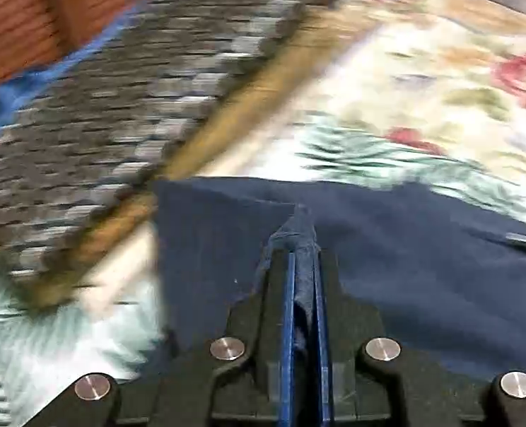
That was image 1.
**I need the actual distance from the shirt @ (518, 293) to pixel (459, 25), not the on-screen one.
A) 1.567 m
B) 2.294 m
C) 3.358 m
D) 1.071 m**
D)

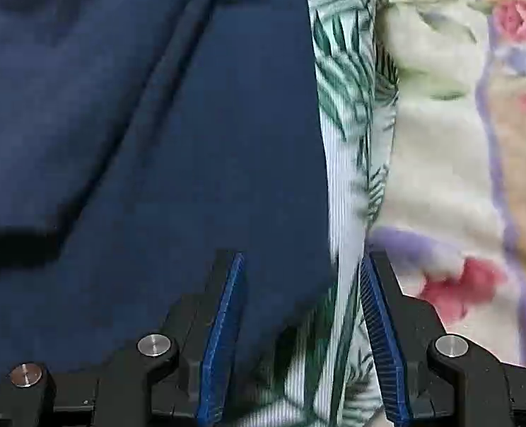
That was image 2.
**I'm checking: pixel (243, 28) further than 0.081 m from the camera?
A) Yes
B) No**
A)

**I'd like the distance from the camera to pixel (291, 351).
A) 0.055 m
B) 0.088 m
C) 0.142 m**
C)

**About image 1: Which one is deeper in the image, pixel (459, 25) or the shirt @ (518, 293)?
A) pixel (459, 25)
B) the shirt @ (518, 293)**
A)

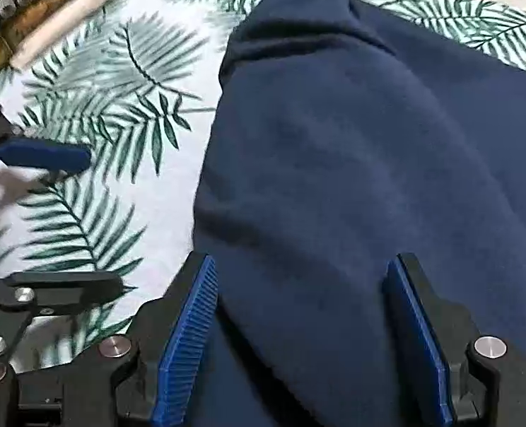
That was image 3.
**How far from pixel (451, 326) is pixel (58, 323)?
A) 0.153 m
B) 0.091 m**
A)

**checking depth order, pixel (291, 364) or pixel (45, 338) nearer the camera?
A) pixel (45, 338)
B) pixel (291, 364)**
B)

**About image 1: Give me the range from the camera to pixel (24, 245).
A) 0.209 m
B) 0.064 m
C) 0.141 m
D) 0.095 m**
A)

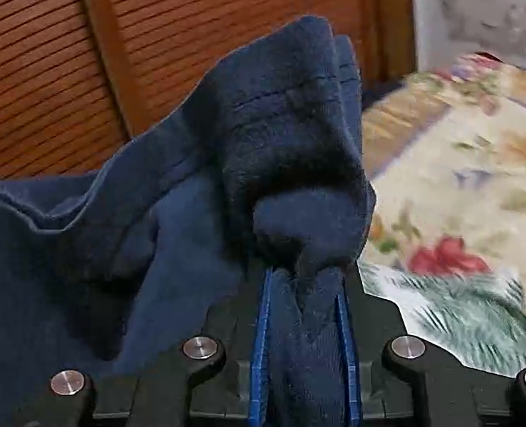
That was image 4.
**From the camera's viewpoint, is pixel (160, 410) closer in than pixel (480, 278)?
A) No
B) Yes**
B)

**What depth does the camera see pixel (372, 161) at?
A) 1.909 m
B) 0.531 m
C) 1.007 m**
C)

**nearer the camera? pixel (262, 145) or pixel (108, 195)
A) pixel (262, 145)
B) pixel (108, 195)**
A)

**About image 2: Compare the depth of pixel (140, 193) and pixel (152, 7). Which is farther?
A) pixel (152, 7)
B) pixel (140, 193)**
A)

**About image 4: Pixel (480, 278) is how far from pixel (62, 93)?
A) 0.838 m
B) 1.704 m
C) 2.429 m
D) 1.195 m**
A)

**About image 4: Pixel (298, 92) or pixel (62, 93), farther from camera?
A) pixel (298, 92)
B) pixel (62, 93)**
B)

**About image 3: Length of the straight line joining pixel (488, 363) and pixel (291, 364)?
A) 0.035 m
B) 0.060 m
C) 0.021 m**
B)

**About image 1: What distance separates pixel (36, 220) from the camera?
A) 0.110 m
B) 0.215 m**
B)

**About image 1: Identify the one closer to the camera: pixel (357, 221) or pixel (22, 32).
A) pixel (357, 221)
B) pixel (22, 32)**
A)

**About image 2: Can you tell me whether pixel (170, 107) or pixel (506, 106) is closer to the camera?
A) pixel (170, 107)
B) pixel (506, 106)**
A)

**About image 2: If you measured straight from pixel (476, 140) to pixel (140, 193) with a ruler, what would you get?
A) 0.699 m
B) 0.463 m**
B)

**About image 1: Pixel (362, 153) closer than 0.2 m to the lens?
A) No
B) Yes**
A)

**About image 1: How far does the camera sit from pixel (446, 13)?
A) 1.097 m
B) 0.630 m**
A)

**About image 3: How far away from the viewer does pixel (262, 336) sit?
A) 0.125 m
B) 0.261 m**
A)

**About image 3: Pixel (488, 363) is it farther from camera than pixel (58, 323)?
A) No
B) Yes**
A)

